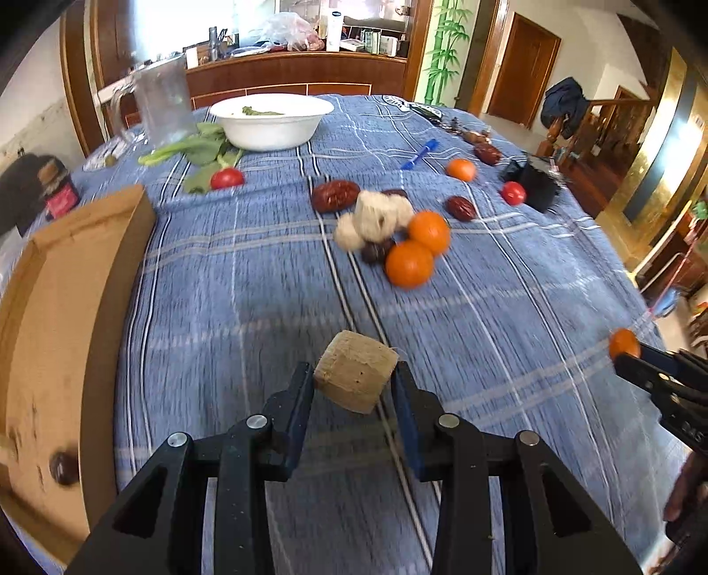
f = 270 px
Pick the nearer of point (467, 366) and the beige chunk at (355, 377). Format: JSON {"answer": "beige chunk at (355, 377)"}
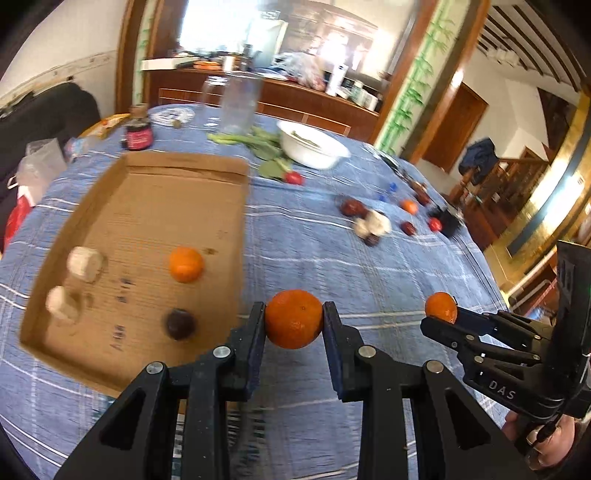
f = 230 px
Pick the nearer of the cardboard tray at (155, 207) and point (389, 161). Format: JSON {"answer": "cardboard tray at (155, 207)"}
